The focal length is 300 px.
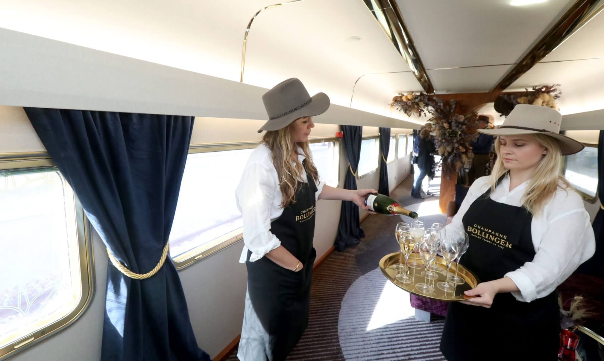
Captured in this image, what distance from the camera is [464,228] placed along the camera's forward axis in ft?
6.25

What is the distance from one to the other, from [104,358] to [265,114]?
172 centimetres

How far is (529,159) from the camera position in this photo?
64.1 inches

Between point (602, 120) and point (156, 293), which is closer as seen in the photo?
point (156, 293)

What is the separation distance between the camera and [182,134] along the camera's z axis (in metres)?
1.88

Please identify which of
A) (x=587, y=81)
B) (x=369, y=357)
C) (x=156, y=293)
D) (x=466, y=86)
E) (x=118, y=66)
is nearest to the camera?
(x=118, y=66)

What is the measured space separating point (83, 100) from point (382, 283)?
3.96m

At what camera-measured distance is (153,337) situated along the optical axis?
1843mm

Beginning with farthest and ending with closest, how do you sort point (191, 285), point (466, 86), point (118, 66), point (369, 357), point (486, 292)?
point (466, 86) → point (369, 357) → point (191, 285) → point (486, 292) → point (118, 66)

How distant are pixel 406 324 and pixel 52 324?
10.1 ft

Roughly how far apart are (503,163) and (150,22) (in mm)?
2095

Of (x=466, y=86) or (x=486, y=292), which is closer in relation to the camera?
(x=486, y=292)

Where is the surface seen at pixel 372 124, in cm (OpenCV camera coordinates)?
(109, -86, 459)

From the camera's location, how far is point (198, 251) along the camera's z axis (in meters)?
2.40

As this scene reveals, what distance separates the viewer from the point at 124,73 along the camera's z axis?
1137mm

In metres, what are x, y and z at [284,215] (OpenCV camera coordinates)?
(-0.11, 0.22, 1.84)

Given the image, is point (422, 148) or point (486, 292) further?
point (422, 148)

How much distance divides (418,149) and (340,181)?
3757 millimetres

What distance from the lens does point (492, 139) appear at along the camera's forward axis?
5.87 meters

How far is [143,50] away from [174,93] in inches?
18.1

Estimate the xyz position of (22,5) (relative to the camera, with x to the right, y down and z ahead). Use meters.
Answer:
(-1.03, -0.65, 1.09)

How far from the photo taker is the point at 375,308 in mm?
3508

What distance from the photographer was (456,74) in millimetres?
3978
